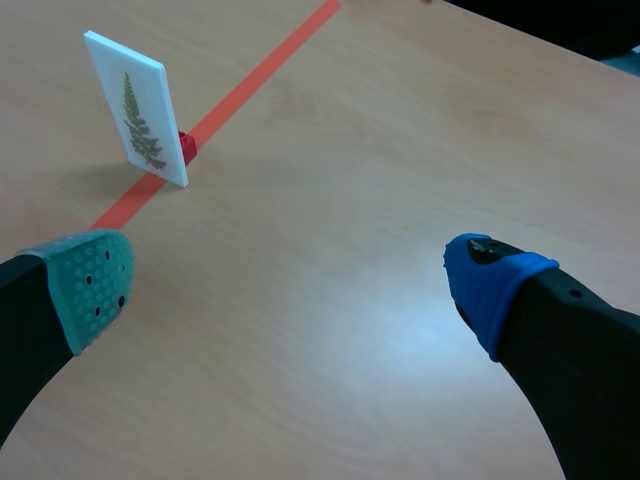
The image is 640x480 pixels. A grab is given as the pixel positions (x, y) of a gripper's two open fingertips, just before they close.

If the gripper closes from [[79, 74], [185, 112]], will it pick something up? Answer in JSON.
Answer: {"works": true}

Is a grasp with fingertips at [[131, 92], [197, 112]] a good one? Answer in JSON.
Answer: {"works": false, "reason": "finger_hits_object"}

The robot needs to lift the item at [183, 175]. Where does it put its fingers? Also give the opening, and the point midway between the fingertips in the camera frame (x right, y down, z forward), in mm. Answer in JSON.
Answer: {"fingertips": [[82, 82], [188, 97]], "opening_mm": 74, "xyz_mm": [-132, -103, 269]}

